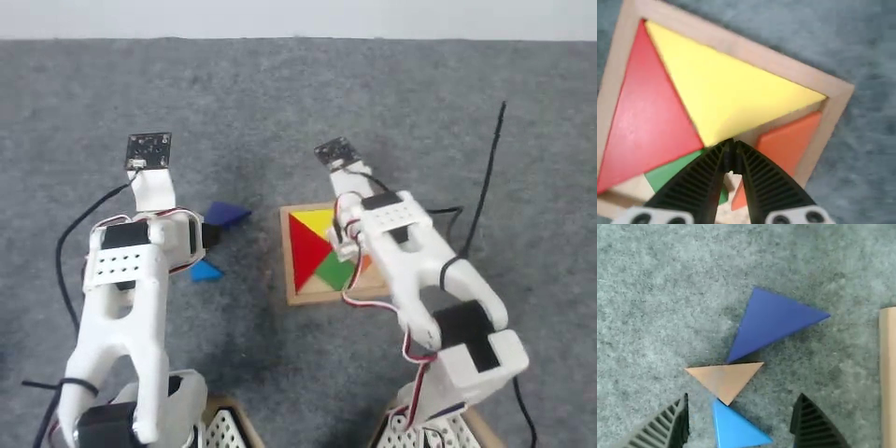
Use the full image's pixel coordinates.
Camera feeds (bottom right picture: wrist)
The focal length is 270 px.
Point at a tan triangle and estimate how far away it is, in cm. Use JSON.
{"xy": [725, 379], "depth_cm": 16.2}
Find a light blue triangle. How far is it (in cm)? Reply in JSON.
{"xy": [735, 429], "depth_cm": 15.9}
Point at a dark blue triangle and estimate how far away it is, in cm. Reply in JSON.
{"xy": [771, 321], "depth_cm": 15.8}
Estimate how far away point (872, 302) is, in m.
0.17
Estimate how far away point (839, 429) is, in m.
0.17
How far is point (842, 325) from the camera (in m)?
0.17
